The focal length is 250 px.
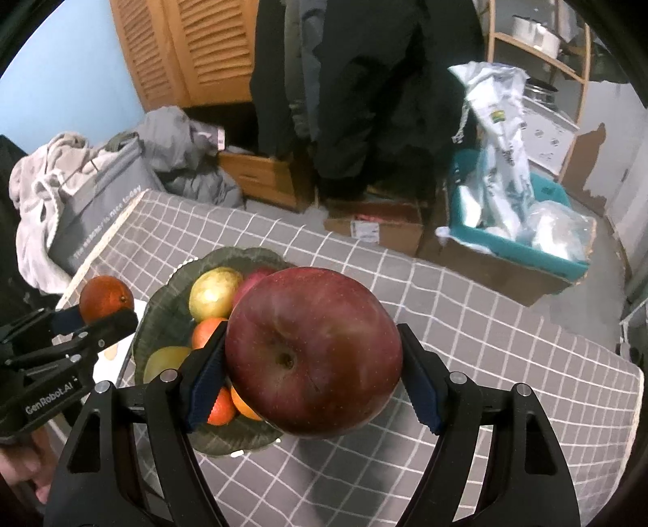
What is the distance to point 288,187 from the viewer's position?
793mm

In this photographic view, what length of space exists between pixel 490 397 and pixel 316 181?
2.759ft

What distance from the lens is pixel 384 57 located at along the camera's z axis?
29.9 centimetres

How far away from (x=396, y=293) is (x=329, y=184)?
21.58 inches

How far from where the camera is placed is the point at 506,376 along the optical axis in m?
0.21

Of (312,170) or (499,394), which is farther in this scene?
(312,170)

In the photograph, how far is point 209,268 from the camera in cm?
29.9

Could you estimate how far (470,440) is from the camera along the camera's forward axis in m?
0.04

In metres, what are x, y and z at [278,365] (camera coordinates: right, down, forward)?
(-0.013, 0.037, 0.085)

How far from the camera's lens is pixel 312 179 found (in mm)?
834

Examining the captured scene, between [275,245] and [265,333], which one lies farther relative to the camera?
[275,245]

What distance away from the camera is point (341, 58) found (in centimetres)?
30.7

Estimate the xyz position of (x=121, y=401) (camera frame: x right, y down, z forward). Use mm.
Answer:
(-66, 48, 57)

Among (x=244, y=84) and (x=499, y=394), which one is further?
(x=244, y=84)

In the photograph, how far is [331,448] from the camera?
0.18 metres

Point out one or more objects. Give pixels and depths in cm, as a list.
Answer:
- teal bin (514, 247): 33.2 cm
- big red apple (314, 352): 7.8 cm
- plate (161, 300): 28.1 cm

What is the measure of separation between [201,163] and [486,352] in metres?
0.95

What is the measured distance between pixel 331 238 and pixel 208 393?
0.905ft
